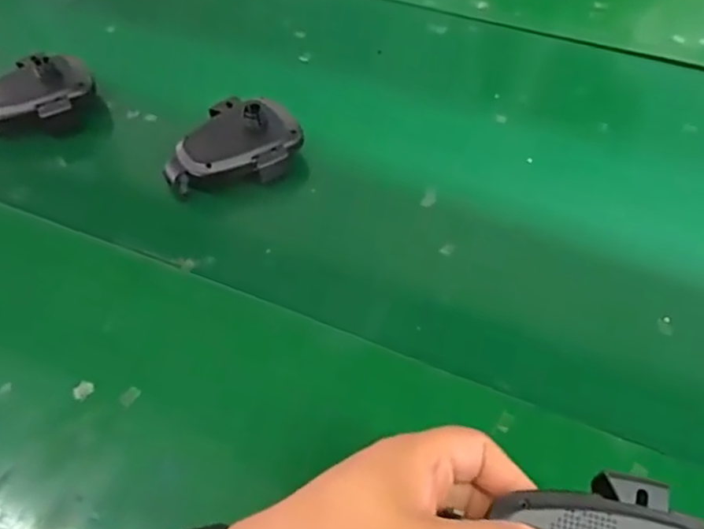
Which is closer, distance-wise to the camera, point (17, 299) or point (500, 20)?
point (17, 299)

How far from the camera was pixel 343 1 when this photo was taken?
0.691 metres

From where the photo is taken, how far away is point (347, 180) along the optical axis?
1.884 ft

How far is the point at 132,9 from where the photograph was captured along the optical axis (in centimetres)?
71.3

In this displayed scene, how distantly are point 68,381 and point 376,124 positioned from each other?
13.76 inches

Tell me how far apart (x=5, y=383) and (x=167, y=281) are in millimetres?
122

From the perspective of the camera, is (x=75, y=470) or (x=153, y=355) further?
(x=153, y=355)

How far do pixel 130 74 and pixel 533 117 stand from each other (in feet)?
1.325

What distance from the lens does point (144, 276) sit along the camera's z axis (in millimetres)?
452

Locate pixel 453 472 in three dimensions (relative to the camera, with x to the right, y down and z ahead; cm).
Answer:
(4.6, 9.3, 27.8)

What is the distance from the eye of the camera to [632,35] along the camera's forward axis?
64.1cm

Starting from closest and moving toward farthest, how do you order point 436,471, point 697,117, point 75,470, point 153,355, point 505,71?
point 436,471 → point 75,470 → point 153,355 → point 697,117 → point 505,71

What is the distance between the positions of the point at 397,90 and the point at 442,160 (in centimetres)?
8.7

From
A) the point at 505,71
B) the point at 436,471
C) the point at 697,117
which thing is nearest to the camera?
the point at 436,471

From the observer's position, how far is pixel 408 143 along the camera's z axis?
1.963 ft

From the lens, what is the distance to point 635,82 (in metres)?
0.602

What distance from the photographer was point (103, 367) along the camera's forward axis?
0.425 meters

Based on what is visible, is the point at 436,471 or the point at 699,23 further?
the point at 699,23

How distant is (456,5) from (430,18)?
0.039m

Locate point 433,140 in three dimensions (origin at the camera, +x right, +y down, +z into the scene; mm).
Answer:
(80, -119, 603)

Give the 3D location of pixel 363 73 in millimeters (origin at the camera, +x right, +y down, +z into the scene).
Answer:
(13, -191, 631)

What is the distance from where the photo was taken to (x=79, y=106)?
59.3cm

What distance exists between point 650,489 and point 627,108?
1.396ft
